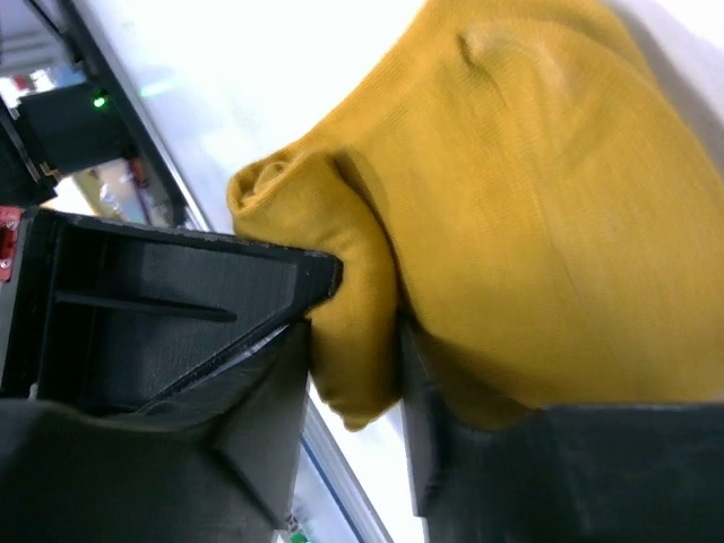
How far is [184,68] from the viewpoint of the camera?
216mm

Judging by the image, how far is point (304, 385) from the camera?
13.5 cm

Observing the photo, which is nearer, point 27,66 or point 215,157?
point 215,157

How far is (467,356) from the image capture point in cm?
11.7

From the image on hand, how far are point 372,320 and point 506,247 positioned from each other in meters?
0.048

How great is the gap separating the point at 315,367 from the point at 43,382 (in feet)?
0.247

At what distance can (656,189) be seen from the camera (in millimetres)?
67

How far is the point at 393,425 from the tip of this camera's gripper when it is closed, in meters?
0.082

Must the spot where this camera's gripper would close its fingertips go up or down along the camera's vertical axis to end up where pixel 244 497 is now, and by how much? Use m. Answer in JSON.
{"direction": "down", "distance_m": 0.020}

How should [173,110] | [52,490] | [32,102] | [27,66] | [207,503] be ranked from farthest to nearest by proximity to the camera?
[27,66] → [32,102] → [173,110] → [207,503] → [52,490]

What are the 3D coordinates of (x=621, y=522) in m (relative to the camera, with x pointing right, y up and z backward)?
(0.017, -0.017, -0.029)

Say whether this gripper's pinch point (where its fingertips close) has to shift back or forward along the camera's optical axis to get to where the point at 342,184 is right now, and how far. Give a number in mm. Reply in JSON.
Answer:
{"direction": "back", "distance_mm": 25}

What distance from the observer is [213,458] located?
0.201 ft

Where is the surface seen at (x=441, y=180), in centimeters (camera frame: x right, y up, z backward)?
(1.6, 2.1, -10.3)

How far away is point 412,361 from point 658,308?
53 millimetres

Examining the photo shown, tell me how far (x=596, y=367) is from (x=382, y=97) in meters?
0.076

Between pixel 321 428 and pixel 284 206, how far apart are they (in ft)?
0.773

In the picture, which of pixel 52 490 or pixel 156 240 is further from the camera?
pixel 156 240

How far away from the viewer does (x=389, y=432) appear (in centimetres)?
21.6

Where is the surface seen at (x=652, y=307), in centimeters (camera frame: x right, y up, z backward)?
(4.8, -0.7, -7.6)

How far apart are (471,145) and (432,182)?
1.6cm

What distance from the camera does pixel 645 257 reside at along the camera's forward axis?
7.3cm

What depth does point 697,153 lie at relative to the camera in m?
0.062

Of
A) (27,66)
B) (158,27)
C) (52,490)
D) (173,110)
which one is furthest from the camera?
(27,66)

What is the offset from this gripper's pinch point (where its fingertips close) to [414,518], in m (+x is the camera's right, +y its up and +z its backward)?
(0.029, -0.121, -0.097)

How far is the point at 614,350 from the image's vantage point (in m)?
0.086

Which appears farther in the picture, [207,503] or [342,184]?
[342,184]
